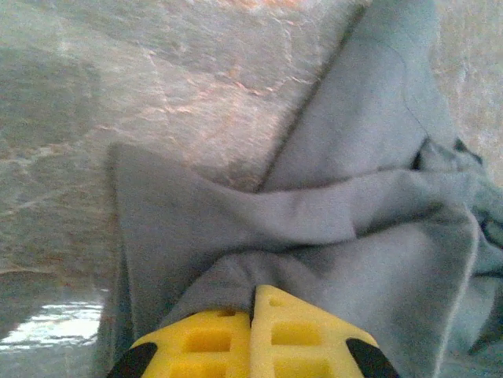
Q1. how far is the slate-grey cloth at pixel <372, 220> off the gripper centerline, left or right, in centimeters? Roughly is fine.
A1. It comes to 5 cm right.

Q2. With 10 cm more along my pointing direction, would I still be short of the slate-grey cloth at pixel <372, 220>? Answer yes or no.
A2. no

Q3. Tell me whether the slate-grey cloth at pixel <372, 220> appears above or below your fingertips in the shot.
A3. In the shot, the slate-grey cloth at pixel <372, 220> is above the fingertips.

